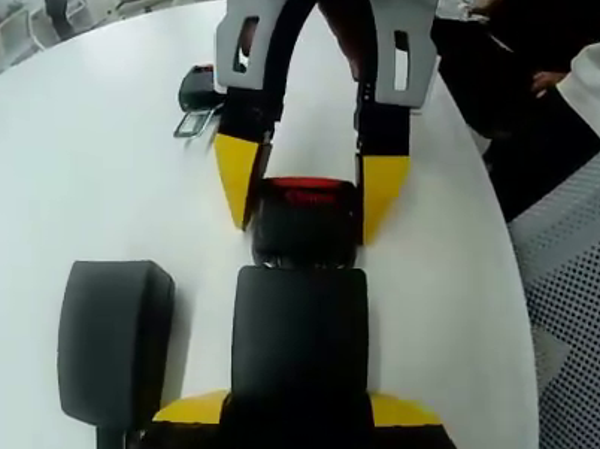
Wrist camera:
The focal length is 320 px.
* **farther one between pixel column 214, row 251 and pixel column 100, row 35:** Pixel column 100, row 35
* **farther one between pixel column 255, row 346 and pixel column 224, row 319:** Pixel column 224, row 319
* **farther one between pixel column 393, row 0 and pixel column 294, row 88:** Pixel column 294, row 88
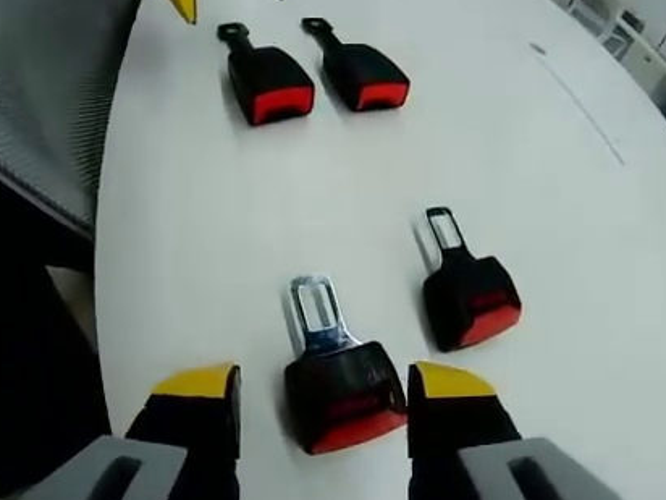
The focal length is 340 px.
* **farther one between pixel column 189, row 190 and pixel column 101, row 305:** Pixel column 189, row 190
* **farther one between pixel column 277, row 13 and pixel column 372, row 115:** Pixel column 277, row 13
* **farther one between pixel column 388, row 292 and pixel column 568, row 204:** Pixel column 568, row 204
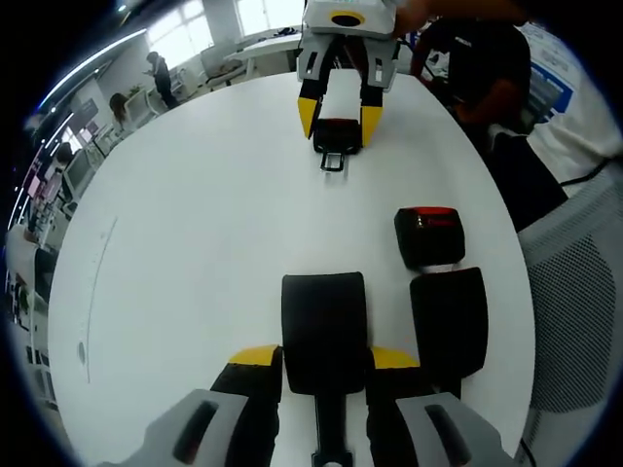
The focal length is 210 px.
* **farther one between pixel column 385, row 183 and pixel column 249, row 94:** Pixel column 249, row 94
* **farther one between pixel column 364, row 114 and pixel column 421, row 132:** Pixel column 421, row 132
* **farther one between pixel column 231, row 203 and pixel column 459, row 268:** Pixel column 231, row 203
